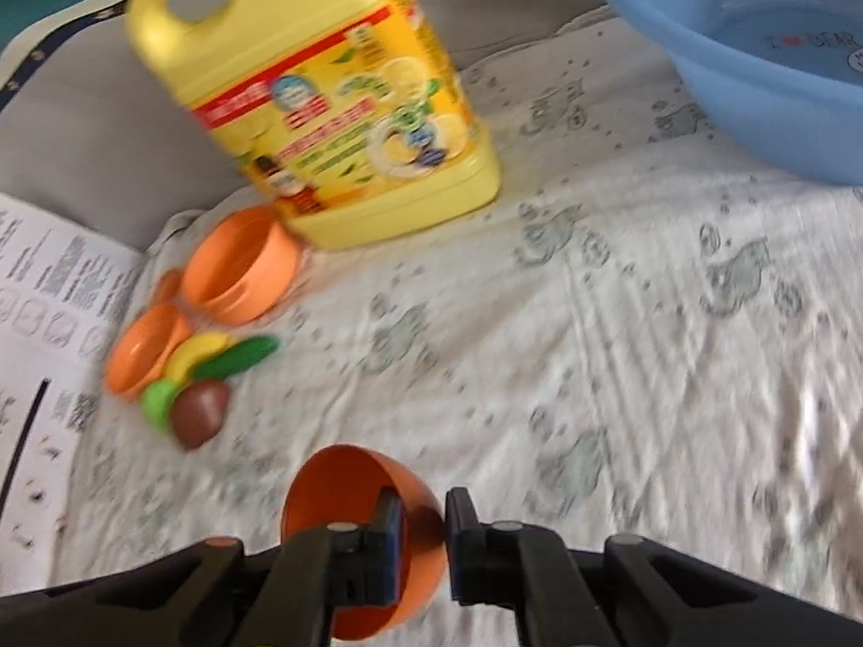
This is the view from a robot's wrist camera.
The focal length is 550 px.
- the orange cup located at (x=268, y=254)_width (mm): 82
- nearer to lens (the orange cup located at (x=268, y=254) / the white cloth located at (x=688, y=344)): white cloth
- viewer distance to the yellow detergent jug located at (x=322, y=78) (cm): 25.3
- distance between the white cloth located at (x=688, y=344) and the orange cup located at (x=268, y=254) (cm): 27.0
